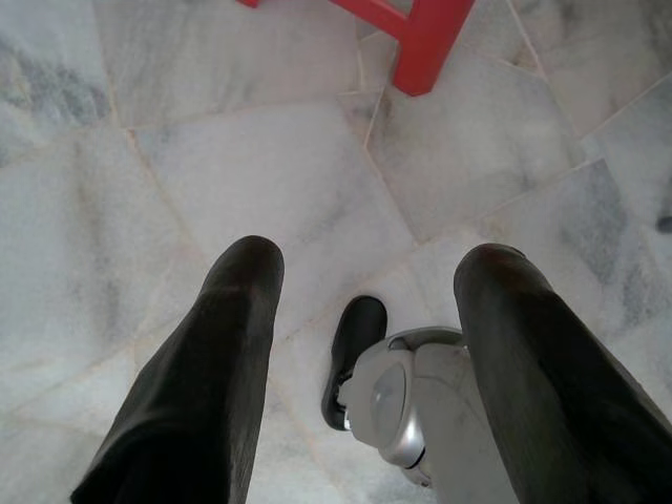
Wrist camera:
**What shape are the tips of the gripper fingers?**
rounded

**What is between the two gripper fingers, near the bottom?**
a grey and white device with a black foot-like part

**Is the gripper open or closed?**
The gripper is open, with its two fingers well apart.

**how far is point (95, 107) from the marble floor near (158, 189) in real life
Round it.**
about 15 cm

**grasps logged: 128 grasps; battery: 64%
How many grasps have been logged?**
128 grasps

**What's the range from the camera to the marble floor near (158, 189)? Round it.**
about 63 cm

